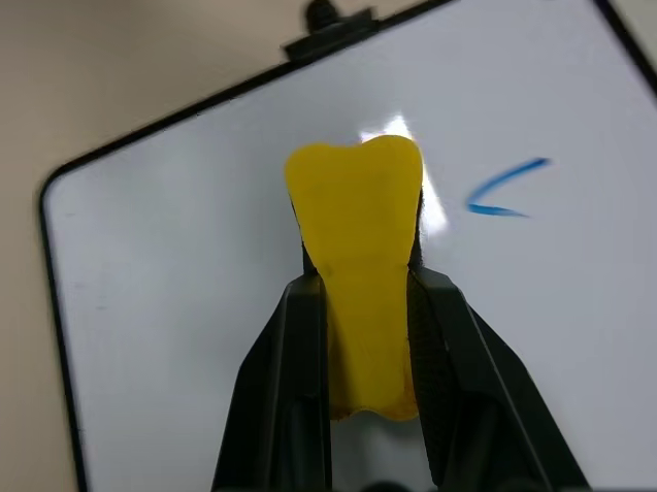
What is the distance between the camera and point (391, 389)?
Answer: Roughly 8.9 centimeters from the viewpoint.
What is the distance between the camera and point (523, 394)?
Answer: Roughly 6.3 centimeters from the viewpoint.
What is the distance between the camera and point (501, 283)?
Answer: Roughly 11.4 centimeters from the viewpoint.
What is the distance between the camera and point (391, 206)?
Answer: Roughly 9.6 centimeters from the viewpoint.
